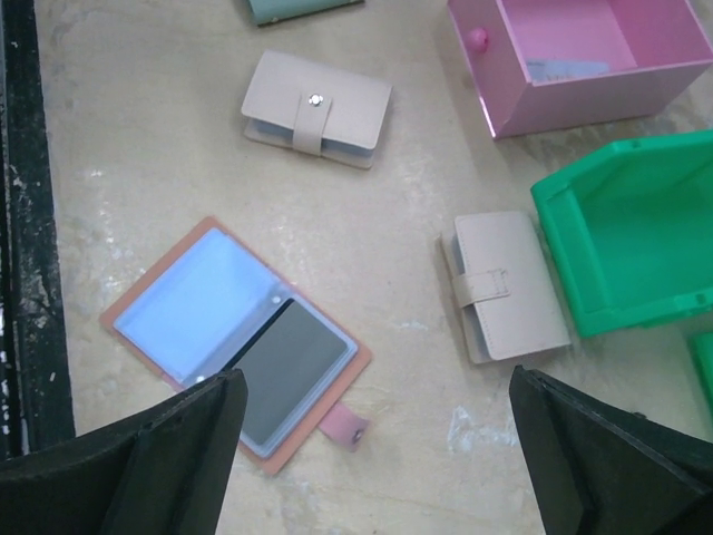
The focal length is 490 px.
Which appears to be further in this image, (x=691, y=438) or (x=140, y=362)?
(x=140, y=362)

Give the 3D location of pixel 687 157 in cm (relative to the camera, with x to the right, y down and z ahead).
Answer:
(24.8, -8.2, 34.5)

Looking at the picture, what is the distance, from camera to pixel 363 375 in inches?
13.40

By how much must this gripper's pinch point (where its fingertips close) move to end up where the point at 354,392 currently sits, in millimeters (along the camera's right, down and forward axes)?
(-7, 49, 190)

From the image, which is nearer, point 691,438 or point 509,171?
point 691,438

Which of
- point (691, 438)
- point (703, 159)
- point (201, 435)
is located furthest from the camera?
point (703, 159)

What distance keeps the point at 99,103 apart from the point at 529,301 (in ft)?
1.195

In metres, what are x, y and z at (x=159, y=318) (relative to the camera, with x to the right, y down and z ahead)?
(-0.133, 0.034, 0.335)

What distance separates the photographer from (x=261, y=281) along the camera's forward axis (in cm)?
34.7

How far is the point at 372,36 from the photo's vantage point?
1.417 ft

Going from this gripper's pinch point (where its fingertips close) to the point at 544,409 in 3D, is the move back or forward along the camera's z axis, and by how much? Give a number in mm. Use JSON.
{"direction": "back", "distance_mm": 30}

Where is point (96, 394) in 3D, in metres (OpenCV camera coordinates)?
(-0.171, 0.084, 0.326)

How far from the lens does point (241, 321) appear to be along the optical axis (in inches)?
13.21

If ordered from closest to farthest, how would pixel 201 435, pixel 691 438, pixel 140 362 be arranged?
1. pixel 691 438
2. pixel 201 435
3. pixel 140 362

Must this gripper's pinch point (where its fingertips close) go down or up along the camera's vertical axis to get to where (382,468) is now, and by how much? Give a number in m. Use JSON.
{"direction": "down", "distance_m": 0.097}

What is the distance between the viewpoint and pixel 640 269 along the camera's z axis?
37.7cm

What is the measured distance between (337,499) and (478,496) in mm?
95

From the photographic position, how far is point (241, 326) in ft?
1.099

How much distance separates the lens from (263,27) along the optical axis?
1.400 feet

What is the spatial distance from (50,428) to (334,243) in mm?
223

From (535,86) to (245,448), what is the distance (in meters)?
0.321

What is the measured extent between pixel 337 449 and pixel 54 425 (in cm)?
18.3

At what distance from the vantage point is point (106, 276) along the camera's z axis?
0.351m

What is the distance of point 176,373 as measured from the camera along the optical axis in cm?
32.5

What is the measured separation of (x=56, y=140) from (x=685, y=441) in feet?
1.426

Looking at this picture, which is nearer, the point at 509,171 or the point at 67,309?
the point at 67,309

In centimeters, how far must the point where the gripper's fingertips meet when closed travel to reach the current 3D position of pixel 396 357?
20.2
